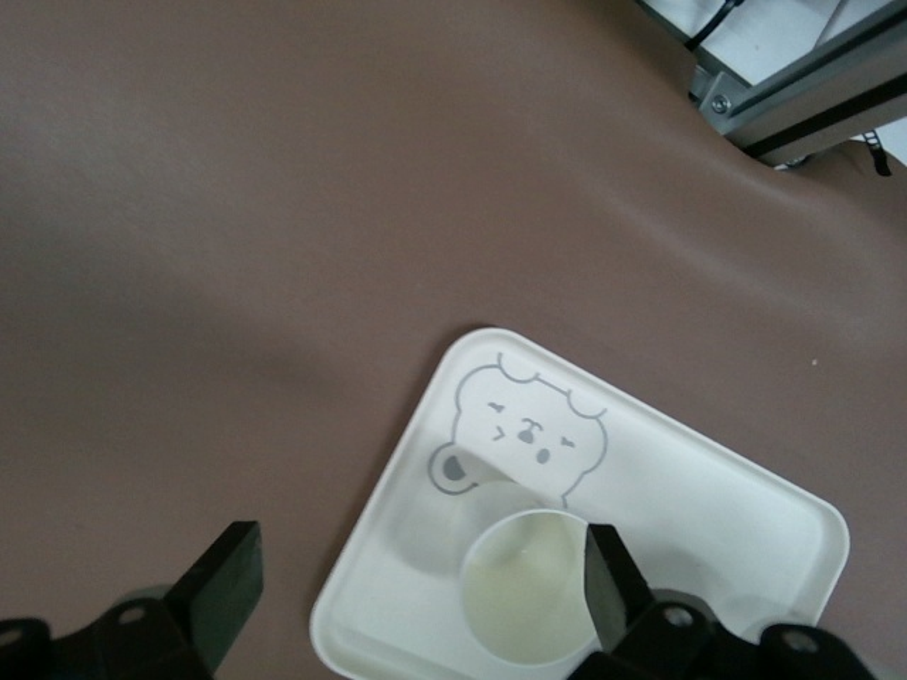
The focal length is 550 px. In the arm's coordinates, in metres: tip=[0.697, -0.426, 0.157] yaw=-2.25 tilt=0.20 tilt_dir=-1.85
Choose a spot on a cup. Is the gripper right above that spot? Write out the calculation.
Cup: at (520, 573)
Going straight down, the gripper lands at: (392, 451)
Gap right in the picture ≈ 0.077 m
Gap up in the picture ≈ -0.079 m
Picture right, in the arm's axes = (cos(yaw), sin(yaw)) = (cos(-2.25), sin(-2.25)) = (-0.628, -0.778)
Picture up, in the arm's axes = (-sin(yaw), cos(yaw)) = (0.778, -0.628)
Move = gap right × picture right + gap up × picture up = 0.077 × (-0.628, -0.778) + (-0.079) × (0.778, -0.628) = (-0.110, -0.010) m
Target = tip + move = (0.697, -0.426) + (-0.110, -0.010) = (0.587, -0.436) m
Distance to move = √((-0.110)² + (-0.010)²) = 0.110 m
Lined up (within 0.02 m)? 0.110 ≥ 0.02, so no
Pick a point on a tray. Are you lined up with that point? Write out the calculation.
Tray: at (713, 527)
Going straight down, the gripper lands at: (392, 451)
Gap right in the picture ≈ 0.209 m
Gap up in the picture ≈ -0.063 m
Picture right, in the arm's axes = (cos(yaw), sin(yaw)) = (cos(-2.25), sin(-2.25)) = (-0.628, -0.778)
Picture up, in the arm's axes = (-sin(yaw), cos(yaw)) = (0.778, -0.628)
Move = gap right × picture right + gap up × picture up = 0.209 × (-0.628, -0.778) + (-0.063) × (0.778, -0.628) = (-0.180, -0.123) m
Target = tip + move = (0.697, -0.426) + (-0.180, -0.123) = (0.517, -0.549) m
Distance to move = √((-0.180)² + (-0.123)²) = 0.218 m
Lined up (within 0.02 m)? 0.218 ≥ 0.02, so no
